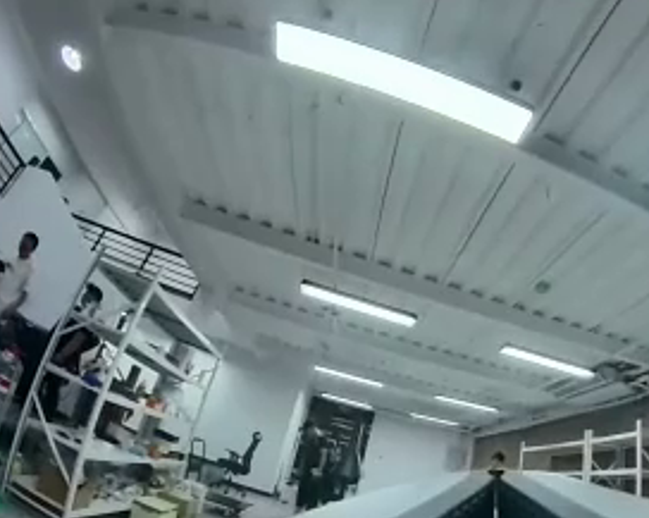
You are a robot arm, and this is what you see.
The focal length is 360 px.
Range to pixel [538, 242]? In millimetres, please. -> Maybe 2485 millimetres.
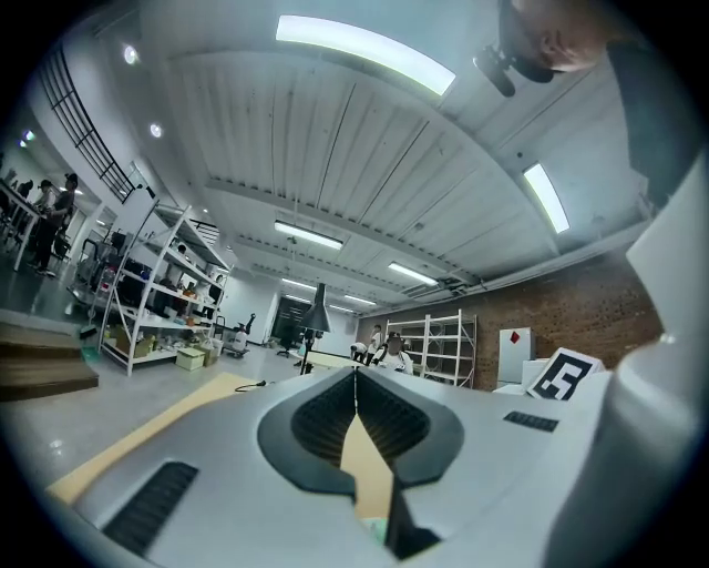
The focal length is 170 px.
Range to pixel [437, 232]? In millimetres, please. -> Maybe 2613 millimetres.
